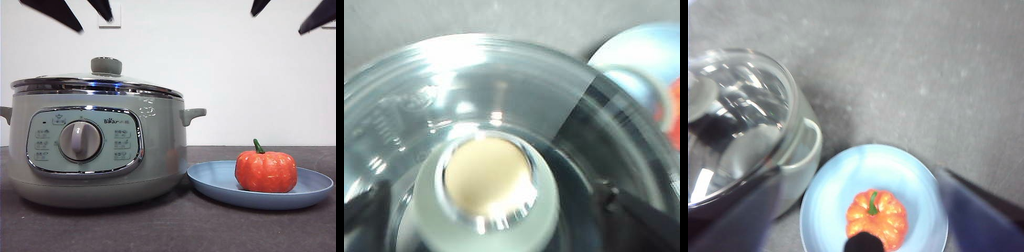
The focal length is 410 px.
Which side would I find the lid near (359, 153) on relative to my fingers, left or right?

Left.

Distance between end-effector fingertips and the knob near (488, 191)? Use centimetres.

5 centimeters.

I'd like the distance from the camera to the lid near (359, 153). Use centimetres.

28 centimeters.

